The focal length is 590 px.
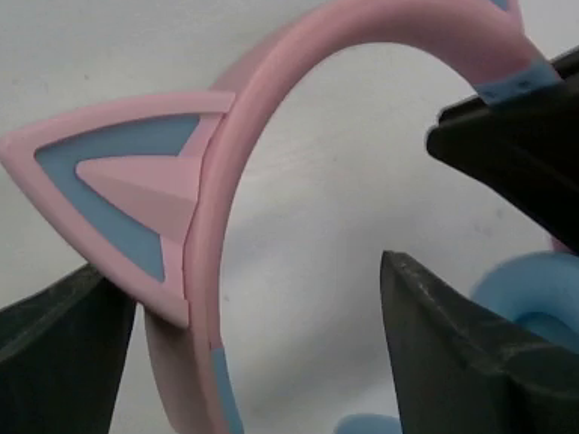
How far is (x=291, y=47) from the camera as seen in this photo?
0.136m

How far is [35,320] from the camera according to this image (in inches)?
3.81

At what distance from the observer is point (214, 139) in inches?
4.86

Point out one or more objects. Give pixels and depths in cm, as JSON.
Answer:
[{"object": "pink cat-eared headband", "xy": [305, 56], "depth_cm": 13.8}]

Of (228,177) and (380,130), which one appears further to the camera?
(380,130)

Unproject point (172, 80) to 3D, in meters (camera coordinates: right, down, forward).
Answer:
(-0.074, -0.086, 0.371)

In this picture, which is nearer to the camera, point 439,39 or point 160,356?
point 160,356

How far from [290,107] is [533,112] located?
8.07 inches

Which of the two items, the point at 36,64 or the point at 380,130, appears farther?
the point at 380,130

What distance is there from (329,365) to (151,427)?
108 millimetres

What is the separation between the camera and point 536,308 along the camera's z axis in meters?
0.214

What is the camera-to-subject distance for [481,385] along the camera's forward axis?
0.250 feet

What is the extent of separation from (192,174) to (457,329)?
0.060 metres

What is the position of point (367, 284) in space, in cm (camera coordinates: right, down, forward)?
(4.8, 4.2, 37.3)

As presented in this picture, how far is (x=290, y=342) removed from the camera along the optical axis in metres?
0.356

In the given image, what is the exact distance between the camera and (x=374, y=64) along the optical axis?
40.4 cm

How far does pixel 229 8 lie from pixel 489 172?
0.231 meters

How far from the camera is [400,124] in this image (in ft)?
1.309
